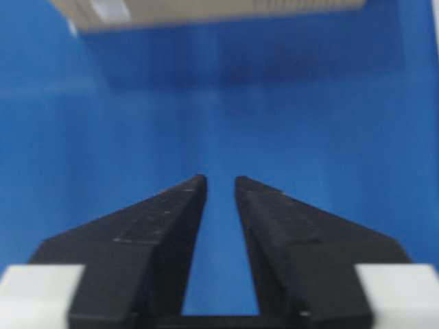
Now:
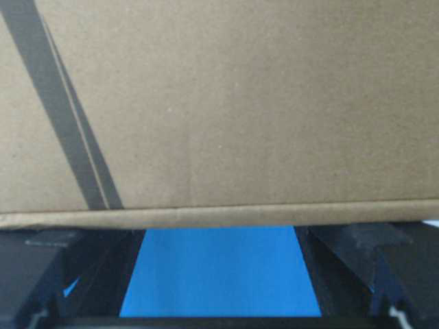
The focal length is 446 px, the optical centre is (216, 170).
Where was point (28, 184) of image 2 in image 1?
out of view
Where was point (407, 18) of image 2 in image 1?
out of view
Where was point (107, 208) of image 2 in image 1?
out of view
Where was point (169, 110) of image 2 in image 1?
out of view
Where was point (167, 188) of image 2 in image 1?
out of view
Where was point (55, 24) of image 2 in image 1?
out of view
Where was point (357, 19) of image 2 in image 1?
out of view
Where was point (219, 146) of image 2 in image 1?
out of view
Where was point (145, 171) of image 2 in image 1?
out of view
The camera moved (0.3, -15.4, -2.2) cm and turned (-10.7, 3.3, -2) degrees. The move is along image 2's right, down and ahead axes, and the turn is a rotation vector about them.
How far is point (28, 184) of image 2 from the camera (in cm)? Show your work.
Match in image 1: out of view, so can't triangulate
Depth by eye ≈ 9.7 cm
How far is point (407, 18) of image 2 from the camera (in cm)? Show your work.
Match in image 1: out of view, so can't triangulate
Depth by eye ≈ 8.2 cm
